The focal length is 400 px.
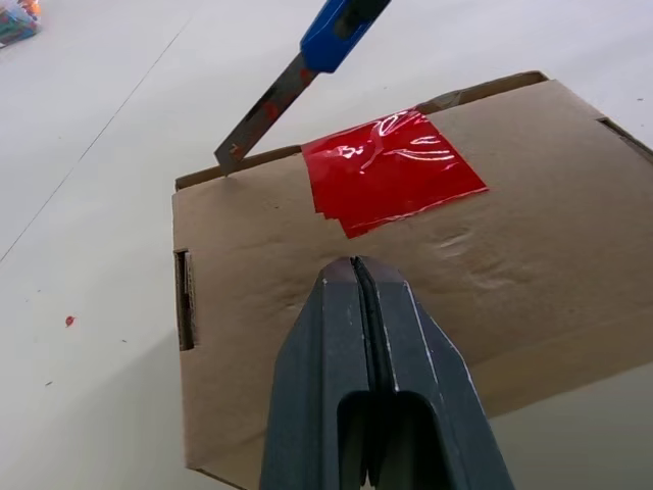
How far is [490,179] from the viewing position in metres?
0.121

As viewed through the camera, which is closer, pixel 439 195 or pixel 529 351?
pixel 529 351

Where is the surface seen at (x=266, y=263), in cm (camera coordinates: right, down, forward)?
(-1.7, 0.5, 11.6)

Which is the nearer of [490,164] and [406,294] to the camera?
[406,294]

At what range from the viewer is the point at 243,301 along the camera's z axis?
10.9 cm

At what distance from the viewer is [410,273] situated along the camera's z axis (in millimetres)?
105

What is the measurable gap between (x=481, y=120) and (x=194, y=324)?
11.5cm

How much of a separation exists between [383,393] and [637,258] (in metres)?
0.079

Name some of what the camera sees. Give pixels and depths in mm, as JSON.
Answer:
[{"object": "red tape", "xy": [392, 170], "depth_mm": 132}]

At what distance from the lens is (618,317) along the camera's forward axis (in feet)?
0.287

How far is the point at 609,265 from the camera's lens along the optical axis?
9.6 cm

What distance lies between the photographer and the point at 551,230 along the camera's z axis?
0.105 metres

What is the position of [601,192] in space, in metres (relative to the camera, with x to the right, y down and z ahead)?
(0.077, -0.015, 0.110)

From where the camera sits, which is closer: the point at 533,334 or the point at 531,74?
the point at 533,334

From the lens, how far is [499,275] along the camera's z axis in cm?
9.9

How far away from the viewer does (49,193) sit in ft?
0.937

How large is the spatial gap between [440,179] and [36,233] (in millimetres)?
260

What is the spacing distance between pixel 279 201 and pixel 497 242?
0.222ft
